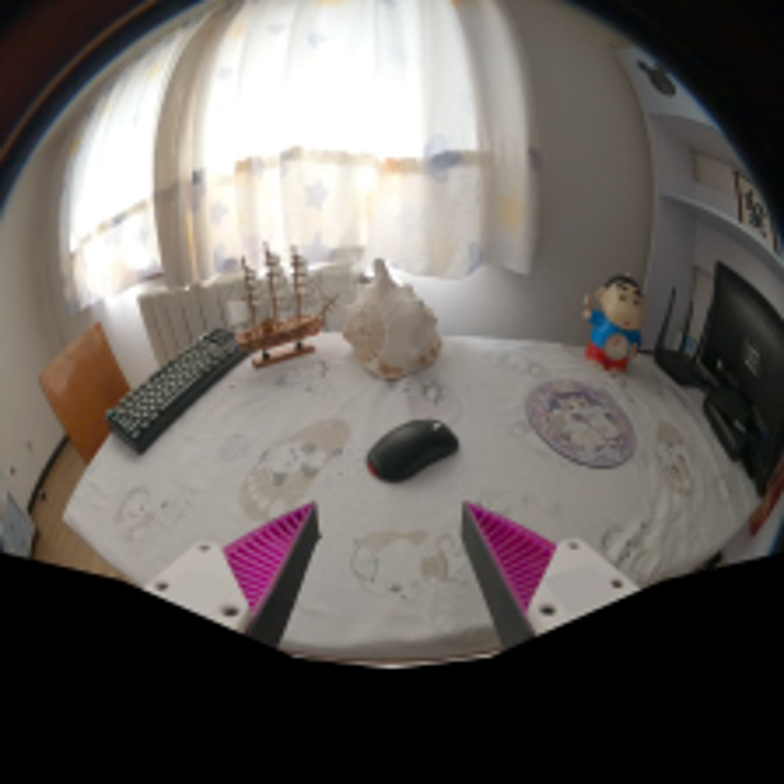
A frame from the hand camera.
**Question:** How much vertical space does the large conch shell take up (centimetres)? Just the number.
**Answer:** 14.2

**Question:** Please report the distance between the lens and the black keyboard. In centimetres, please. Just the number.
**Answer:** 39.9

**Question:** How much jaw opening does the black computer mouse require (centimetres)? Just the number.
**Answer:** 5.8

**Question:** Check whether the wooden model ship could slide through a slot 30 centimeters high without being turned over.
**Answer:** yes

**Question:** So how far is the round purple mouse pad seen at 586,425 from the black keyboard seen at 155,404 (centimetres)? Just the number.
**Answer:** 72.6

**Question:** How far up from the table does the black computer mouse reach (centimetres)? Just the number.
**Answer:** 3.0

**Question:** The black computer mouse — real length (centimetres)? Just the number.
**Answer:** 11.4

